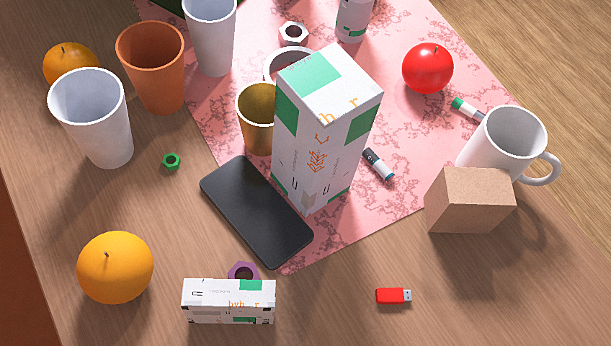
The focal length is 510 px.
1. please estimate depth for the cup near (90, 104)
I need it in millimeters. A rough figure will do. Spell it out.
six hundred millimetres
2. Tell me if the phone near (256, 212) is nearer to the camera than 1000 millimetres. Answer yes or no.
yes
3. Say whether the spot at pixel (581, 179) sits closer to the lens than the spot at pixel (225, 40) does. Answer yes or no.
no
